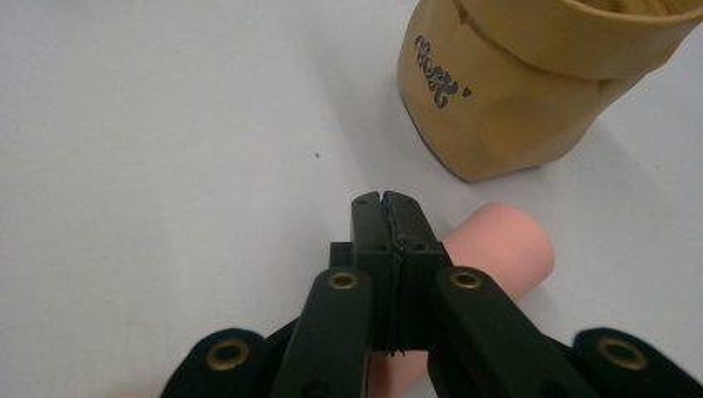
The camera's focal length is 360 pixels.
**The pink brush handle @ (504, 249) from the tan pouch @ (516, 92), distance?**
~0.049 m

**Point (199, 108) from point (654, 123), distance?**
~0.226 m

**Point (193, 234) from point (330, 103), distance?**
~0.083 m

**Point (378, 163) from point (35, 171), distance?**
~0.128 m

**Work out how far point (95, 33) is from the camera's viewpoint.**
~0.171 m

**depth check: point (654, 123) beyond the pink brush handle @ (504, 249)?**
yes

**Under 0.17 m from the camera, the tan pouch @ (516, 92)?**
yes

